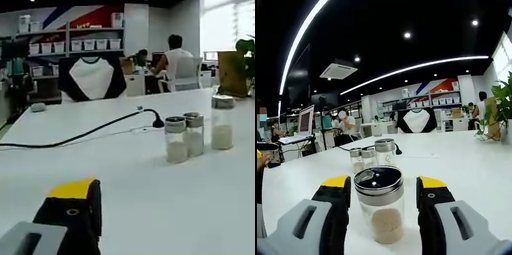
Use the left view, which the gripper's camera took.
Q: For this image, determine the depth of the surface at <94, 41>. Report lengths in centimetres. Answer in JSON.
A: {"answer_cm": 469.3}
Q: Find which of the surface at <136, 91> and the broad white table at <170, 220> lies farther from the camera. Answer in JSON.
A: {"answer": "surface at <136, 91>"}
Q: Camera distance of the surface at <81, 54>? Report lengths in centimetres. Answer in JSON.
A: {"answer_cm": 473.1}
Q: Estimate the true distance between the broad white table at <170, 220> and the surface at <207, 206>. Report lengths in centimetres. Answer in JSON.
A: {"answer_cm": 6.0}
